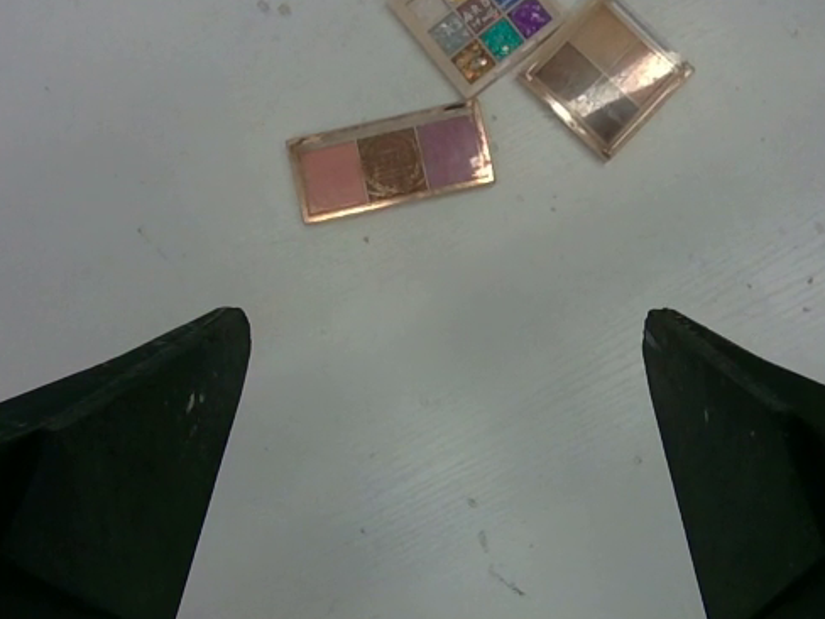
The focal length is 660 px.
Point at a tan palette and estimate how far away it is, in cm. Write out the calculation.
Position in the image: (606, 73)
Endpoints: (560, 29), (650, 116)
Size in pixels = √((650 - 560)² + (116 - 29)²) = 125 px
True size ≈ 6.7 cm
Distance from the camera = focal length × true size / size in pixels = 660 × 6.7 / 125 = 35.4 cm
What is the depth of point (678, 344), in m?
0.126
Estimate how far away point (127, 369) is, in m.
0.105
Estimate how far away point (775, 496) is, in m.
0.086
